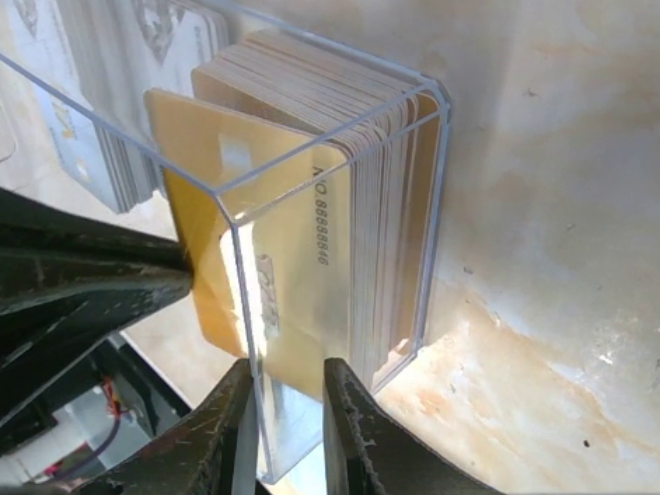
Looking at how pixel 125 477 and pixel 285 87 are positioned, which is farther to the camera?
pixel 285 87

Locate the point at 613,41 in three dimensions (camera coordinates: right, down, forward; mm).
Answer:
(48, -35, 107)

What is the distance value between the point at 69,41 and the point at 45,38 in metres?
0.02

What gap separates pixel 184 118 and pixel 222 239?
0.03 m

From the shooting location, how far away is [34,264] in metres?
0.13

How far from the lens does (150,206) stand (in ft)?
0.97

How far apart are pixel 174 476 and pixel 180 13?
0.15 meters

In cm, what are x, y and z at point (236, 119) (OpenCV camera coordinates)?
(-2.0, -2.7, 13.1)

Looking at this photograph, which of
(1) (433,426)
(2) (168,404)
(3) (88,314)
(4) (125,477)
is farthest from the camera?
(2) (168,404)

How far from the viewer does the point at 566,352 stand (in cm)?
14.6

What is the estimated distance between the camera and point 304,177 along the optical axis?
12.5 cm

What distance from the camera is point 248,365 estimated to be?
0.14m

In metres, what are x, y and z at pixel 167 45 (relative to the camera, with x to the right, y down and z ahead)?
(-0.052, -0.065, 0.196)

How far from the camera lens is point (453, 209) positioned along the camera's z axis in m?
0.15

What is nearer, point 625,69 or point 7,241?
point 625,69

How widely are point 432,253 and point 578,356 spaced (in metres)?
0.04

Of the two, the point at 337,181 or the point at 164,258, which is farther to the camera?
the point at 164,258

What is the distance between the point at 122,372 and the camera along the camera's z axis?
1.688ft

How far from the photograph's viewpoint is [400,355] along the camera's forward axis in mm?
178

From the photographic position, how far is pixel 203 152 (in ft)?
0.45

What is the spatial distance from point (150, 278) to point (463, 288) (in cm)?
8.2

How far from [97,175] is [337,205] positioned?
15.0 cm

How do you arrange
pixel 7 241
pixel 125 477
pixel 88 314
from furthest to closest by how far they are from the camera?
1. pixel 88 314
2. pixel 7 241
3. pixel 125 477
